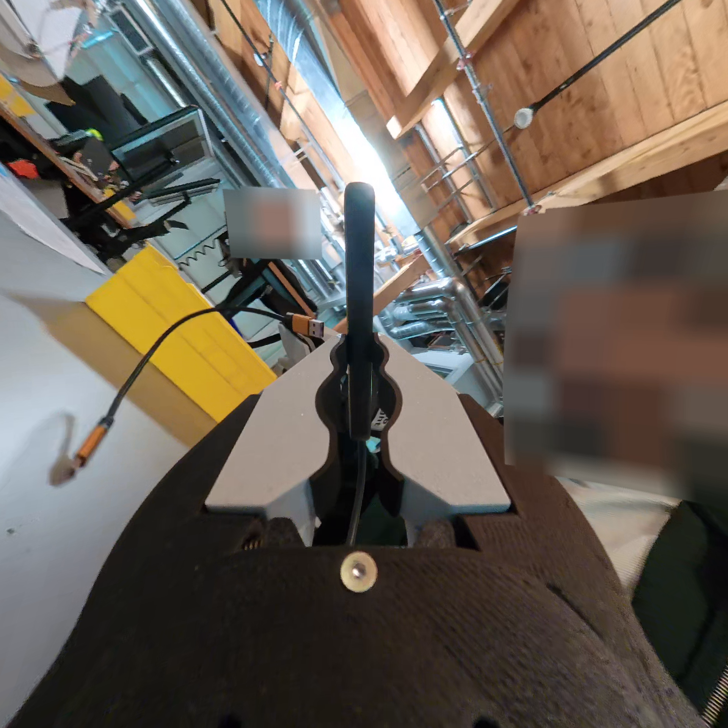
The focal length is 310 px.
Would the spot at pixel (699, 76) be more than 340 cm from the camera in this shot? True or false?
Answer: false
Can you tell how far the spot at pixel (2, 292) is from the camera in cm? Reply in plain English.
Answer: Somewhere near 24 cm.
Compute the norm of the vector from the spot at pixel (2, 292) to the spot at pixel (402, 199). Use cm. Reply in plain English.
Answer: Roughly 290 cm in a straight line.
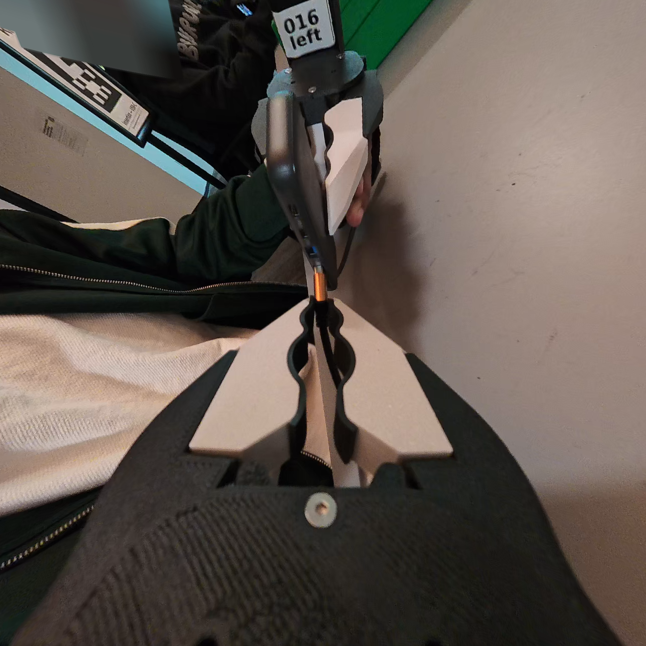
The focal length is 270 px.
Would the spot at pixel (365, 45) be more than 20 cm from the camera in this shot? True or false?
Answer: true
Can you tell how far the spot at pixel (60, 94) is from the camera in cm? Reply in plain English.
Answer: Somewhere near 289 cm.
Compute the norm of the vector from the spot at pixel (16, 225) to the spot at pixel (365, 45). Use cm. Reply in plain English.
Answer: Roughly 46 cm in a straight line.
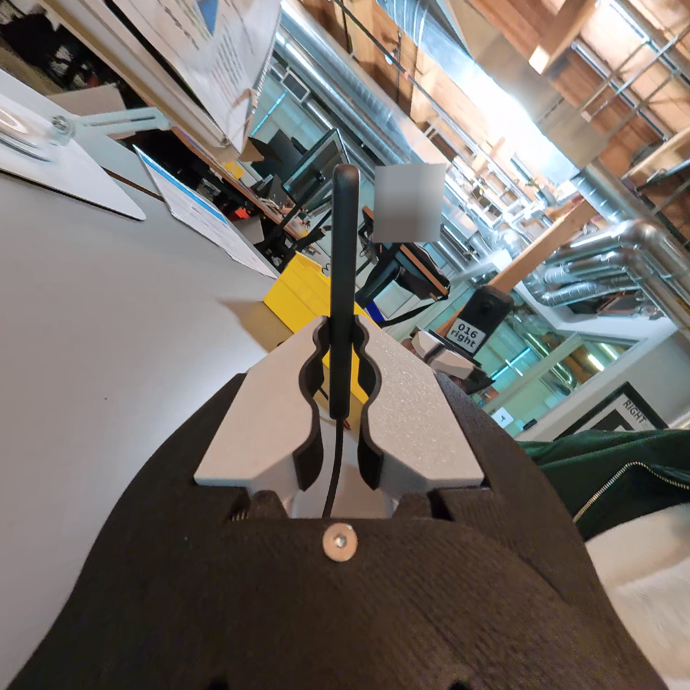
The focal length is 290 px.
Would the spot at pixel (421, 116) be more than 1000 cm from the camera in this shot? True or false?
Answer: false
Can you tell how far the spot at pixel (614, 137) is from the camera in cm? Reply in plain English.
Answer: Somewhere near 259 cm.
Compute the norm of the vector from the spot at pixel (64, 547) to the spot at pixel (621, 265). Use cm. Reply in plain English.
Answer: Roughly 326 cm in a straight line.
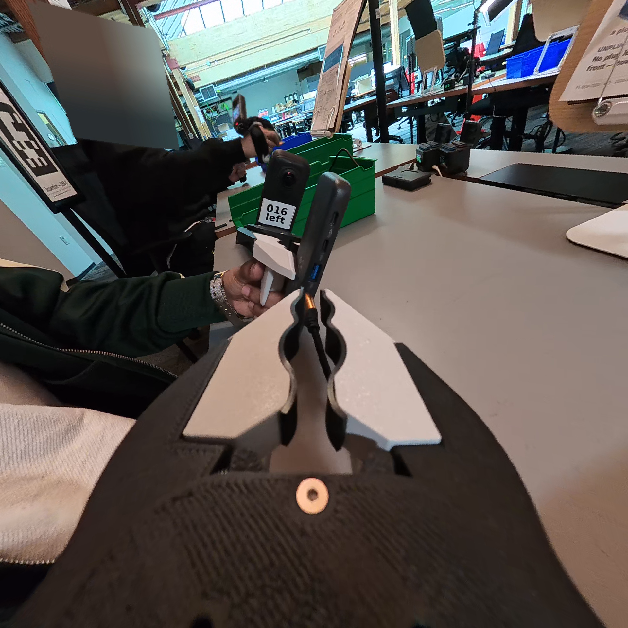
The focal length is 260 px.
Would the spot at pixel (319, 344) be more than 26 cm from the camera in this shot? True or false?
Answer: false
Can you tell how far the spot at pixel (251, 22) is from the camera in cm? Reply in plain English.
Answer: Somewhere near 496 cm.
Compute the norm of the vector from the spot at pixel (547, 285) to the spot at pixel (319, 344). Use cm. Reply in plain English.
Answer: Roughly 29 cm in a straight line.
